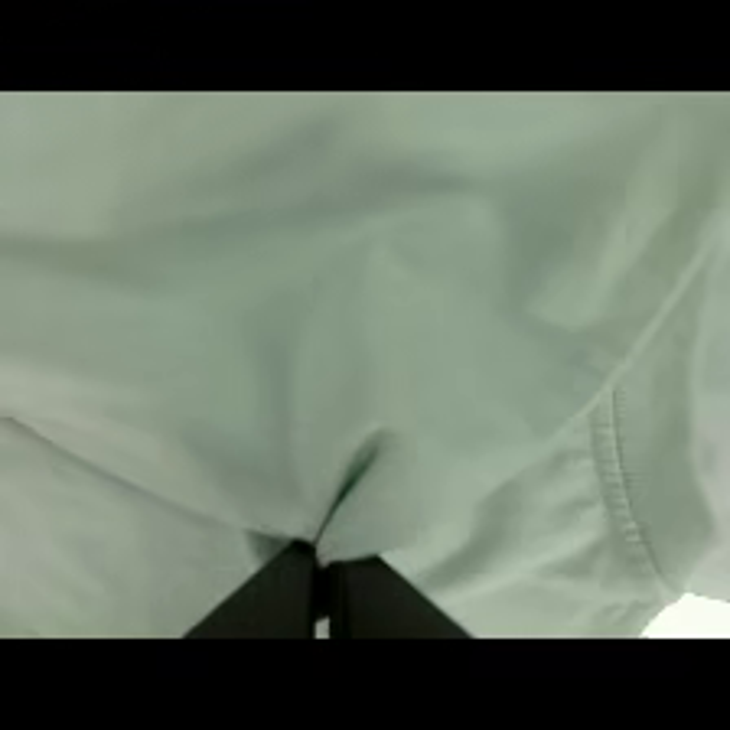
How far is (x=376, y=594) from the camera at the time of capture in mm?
149

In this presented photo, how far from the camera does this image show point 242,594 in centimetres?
14.8

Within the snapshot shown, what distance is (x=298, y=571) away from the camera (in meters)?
0.162

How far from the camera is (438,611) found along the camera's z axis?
143 mm

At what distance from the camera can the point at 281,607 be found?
142mm
